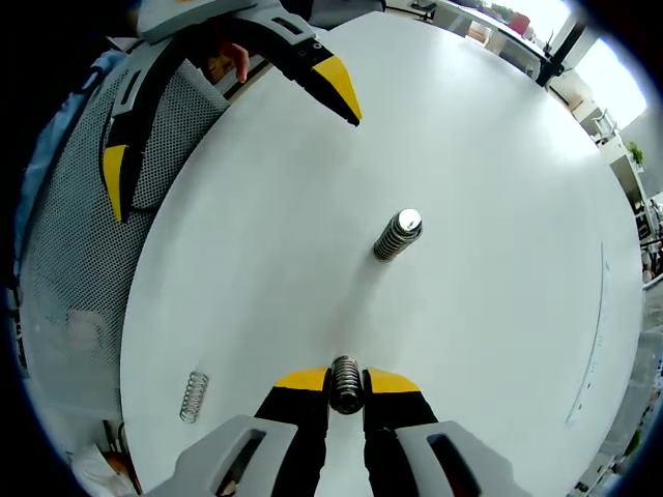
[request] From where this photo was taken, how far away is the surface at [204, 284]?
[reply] 14.6 centimetres.
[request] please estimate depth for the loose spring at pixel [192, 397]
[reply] 12.1 centimetres.
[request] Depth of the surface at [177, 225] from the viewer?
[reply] 15.4 centimetres.
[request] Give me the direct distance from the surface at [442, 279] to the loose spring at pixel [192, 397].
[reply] 21.8 centimetres.
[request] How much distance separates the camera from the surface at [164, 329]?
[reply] 13.9 centimetres.
